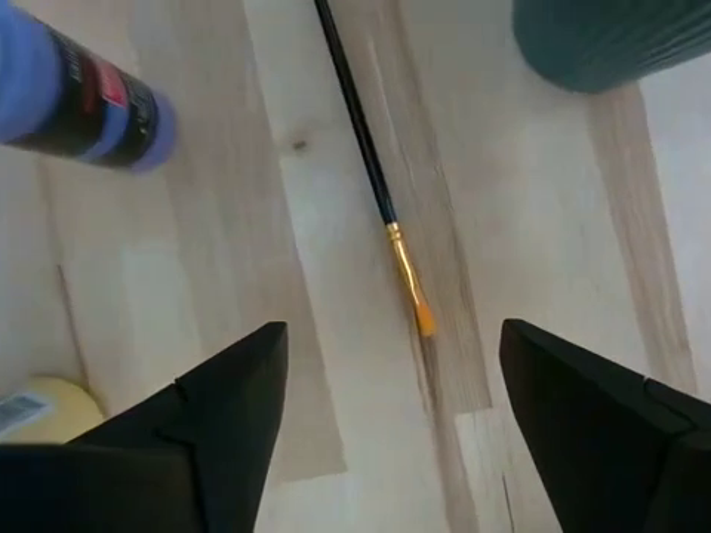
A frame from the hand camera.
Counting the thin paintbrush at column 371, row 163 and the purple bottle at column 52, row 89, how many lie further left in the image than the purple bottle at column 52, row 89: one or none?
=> None
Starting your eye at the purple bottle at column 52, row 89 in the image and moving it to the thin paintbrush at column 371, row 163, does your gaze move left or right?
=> Right
